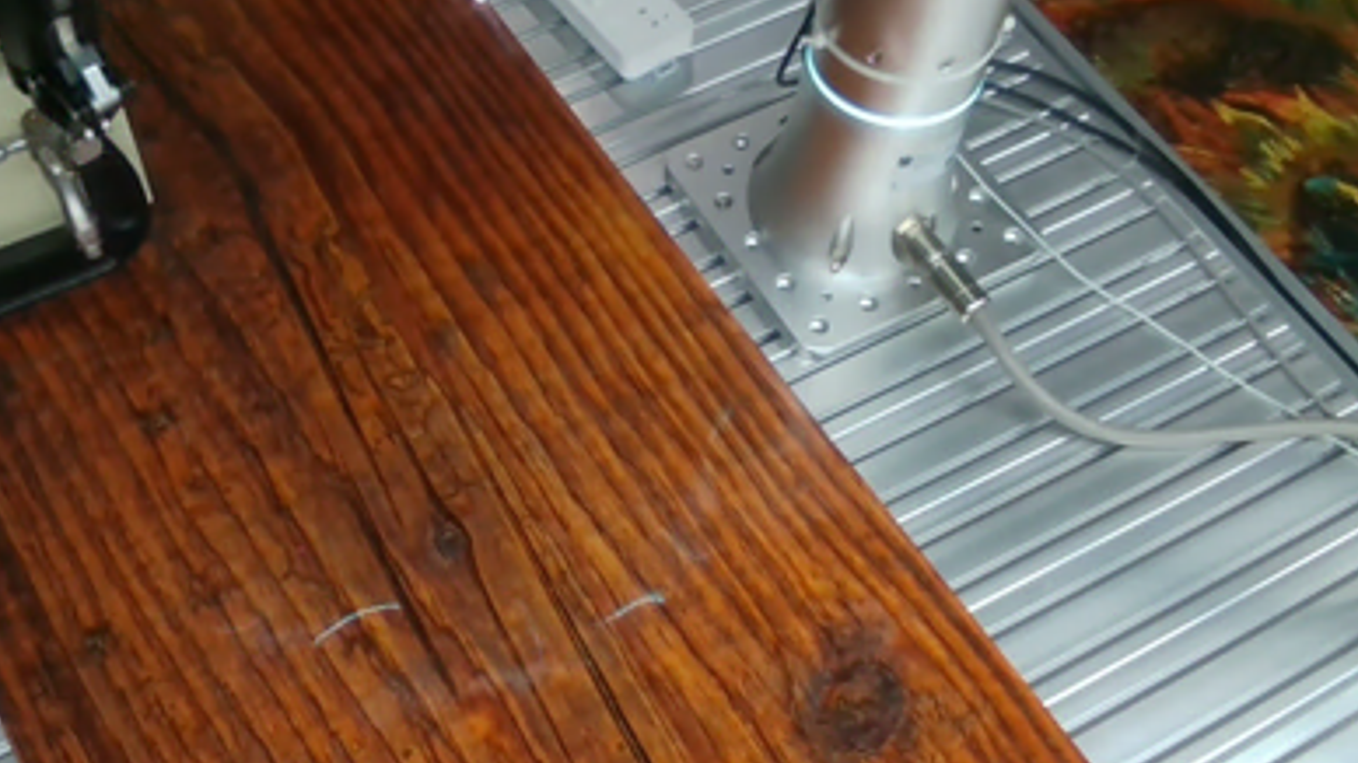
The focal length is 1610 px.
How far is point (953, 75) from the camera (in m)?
1.07
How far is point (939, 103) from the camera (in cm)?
109.3
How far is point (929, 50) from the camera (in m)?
1.05
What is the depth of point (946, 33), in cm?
103.3
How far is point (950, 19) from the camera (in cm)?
102.3
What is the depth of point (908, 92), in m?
1.08
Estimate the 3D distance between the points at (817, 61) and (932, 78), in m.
0.09
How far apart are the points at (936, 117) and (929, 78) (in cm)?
4.3
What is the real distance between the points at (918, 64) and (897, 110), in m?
0.04
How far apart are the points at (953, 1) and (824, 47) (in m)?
0.11
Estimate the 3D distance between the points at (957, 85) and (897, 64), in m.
0.05
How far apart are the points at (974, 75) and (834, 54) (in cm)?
9.5
